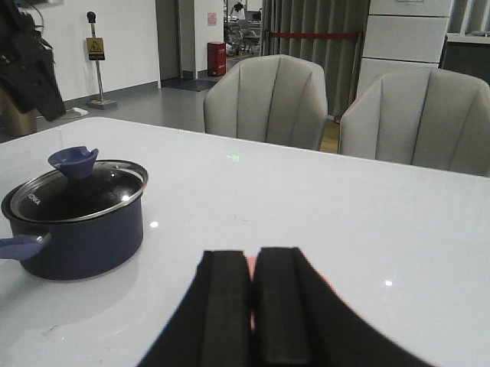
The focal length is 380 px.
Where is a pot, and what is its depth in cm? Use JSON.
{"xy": [75, 217], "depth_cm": 43.9}
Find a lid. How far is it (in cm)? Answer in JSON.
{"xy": [53, 198], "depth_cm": 46.8}
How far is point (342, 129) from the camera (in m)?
1.24
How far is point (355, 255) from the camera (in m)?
0.54
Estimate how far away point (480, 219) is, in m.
0.65
